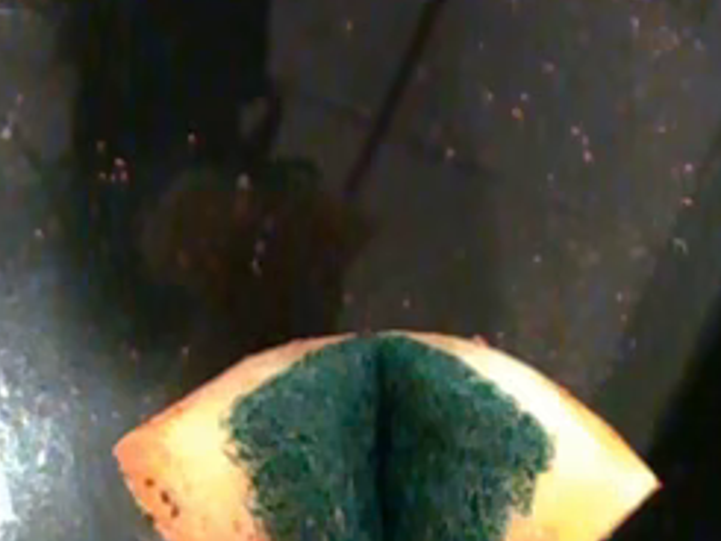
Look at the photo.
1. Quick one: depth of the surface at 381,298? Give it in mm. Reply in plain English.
154 mm from the camera.
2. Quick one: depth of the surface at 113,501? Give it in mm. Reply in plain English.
153 mm from the camera.
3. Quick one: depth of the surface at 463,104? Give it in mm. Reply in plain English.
149 mm from the camera.
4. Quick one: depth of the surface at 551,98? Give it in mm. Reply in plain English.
152 mm from the camera.
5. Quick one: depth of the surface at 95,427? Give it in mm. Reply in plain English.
150 mm from the camera.
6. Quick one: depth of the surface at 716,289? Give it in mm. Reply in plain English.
166 mm from the camera.
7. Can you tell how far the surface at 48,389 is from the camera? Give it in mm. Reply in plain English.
About 147 mm from the camera.
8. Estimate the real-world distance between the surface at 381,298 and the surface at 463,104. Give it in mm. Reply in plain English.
Best guess: 33 mm.
